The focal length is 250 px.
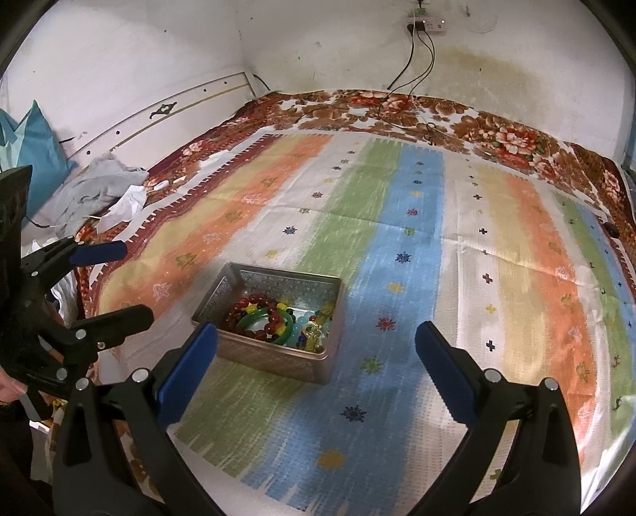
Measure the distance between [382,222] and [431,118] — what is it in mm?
710

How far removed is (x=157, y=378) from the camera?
0.061 meters

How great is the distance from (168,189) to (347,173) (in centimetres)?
50.0

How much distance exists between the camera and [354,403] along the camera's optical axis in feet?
0.679

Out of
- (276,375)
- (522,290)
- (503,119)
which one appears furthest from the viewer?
(503,119)

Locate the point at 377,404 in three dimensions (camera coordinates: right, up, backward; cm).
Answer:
(5.8, -14.4, -20.2)

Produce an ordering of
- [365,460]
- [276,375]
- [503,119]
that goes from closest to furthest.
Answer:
[365,460], [276,375], [503,119]

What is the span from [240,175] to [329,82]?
84.5 centimetres

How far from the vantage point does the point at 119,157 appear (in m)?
0.657

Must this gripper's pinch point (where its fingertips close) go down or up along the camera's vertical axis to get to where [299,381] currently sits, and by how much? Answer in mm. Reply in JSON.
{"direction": "down", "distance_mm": 93}

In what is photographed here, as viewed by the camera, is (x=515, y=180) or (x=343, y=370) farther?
(x=515, y=180)

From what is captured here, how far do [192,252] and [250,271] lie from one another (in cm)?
17.7

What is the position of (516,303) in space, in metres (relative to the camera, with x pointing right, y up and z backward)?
(0.293, -0.069, -0.268)

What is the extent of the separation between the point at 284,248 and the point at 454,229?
11.70 inches

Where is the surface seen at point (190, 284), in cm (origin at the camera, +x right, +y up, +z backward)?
(-19.7, -4.3, -33.9)

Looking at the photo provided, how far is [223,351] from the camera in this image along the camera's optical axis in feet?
0.779

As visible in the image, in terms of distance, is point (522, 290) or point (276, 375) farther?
point (522, 290)

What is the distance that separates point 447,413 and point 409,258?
23.0cm

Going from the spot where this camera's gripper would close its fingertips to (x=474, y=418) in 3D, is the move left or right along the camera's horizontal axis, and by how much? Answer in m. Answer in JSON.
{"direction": "right", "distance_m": 0.046}

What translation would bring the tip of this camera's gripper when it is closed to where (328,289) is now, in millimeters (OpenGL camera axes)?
(10, 1, -135)

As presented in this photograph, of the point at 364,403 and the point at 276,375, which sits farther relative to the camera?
the point at 276,375

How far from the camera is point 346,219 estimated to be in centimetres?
42.6

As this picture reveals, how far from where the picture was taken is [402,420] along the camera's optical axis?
183mm

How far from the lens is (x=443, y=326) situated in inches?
10.30

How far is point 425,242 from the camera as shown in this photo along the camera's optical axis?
370 millimetres

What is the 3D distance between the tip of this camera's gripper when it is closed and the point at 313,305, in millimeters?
163

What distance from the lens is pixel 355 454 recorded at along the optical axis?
0.524 feet
